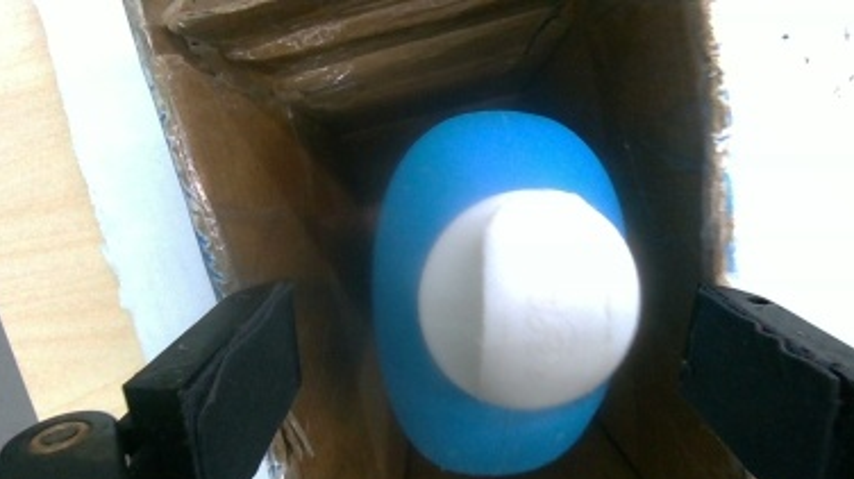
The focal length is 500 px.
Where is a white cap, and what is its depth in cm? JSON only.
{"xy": [530, 298], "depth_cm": 6.7}
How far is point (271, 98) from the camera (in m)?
0.144
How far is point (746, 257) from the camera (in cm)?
26.7
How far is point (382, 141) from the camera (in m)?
0.250
